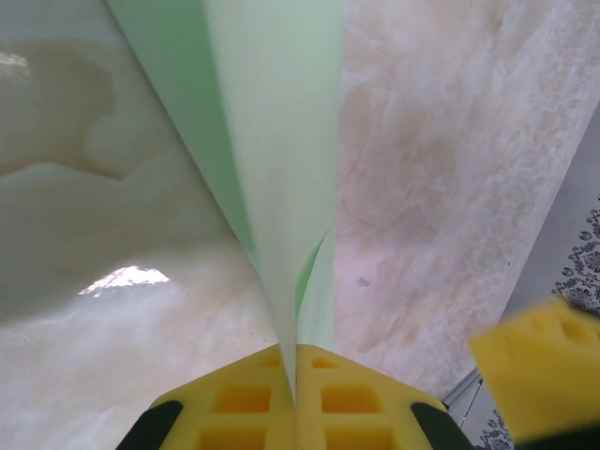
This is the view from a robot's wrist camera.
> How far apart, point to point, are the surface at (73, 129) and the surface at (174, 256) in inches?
1.7 inches
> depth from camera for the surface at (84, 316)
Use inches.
3.8 inches
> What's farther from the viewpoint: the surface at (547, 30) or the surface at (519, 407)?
the surface at (547, 30)
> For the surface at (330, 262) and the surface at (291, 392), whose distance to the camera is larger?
the surface at (330, 262)
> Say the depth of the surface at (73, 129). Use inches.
3.1 inches
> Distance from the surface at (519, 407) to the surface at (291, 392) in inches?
3.8 inches
